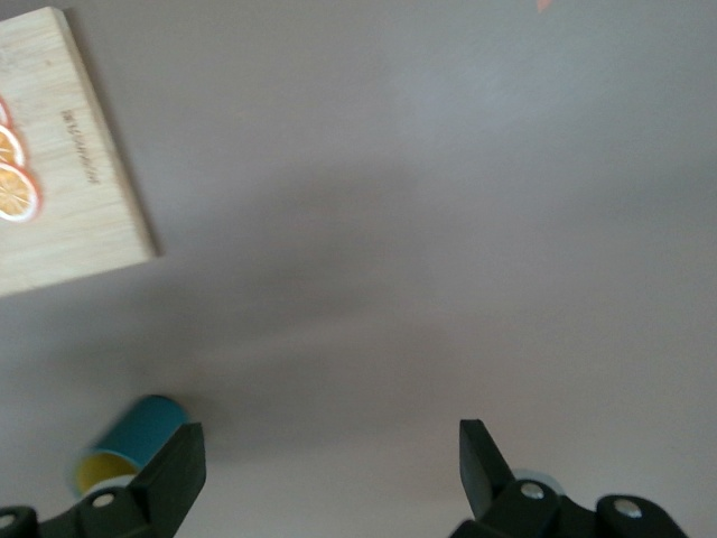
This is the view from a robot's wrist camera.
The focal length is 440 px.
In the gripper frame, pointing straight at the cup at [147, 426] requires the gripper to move down.
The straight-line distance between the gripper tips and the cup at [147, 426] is 37.2 cm.
